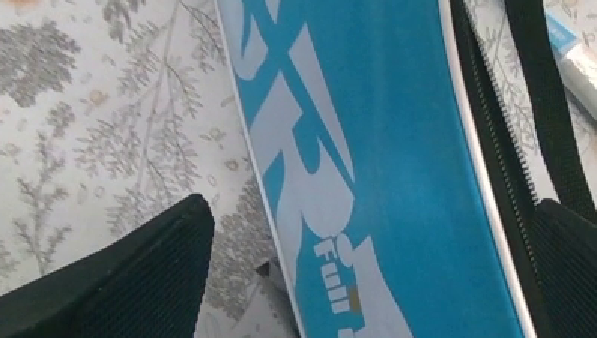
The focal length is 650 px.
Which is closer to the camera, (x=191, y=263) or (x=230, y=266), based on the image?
(x=191, y=263)

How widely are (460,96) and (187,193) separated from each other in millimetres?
274

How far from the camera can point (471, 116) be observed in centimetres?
17.5

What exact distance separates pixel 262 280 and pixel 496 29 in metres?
0.216

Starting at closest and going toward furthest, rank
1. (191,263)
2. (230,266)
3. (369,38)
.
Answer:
(191,263)
(369,38)
(230,266)

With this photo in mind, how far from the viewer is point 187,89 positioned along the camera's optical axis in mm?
428

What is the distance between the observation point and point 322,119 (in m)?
0.250

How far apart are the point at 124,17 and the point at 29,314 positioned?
379mm

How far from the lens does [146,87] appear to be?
0.432 meters

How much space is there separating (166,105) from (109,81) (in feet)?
0.138

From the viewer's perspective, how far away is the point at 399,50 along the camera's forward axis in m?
0.199

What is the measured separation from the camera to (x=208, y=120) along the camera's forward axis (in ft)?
1.390

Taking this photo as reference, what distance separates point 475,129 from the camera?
0.175 m

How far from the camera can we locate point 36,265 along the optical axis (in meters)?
0.434

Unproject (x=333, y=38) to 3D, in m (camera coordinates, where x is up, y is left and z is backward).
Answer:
(0.049, -0.013, -0.238)

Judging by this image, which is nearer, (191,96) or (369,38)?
(369,38)

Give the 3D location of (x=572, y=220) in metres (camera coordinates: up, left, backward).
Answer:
(-0.010, -0.053, -0.121)

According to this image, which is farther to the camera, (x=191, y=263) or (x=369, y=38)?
(x=369, y=38)

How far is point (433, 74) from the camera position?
184mm

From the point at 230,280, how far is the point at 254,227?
0.035m

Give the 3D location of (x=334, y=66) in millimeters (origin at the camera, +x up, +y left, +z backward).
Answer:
(38, -14, -239)

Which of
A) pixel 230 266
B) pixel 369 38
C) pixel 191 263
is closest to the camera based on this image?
pixel 191 263

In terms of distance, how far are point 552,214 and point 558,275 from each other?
1.3 centimetres
